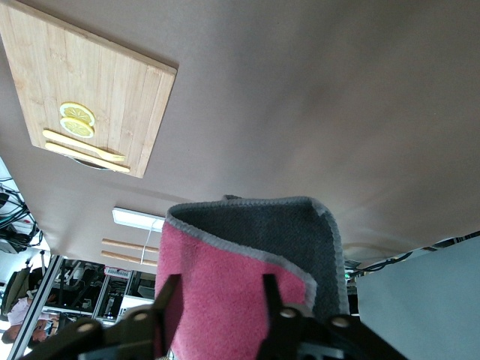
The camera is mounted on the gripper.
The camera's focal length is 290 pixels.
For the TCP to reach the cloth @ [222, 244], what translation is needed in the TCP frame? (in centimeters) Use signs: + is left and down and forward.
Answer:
0, -2, 1
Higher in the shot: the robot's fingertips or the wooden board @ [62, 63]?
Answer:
the wooden board @ [62, 63]
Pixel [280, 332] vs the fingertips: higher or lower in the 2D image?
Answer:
lower
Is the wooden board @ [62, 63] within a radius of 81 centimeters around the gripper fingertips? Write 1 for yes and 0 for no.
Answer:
1
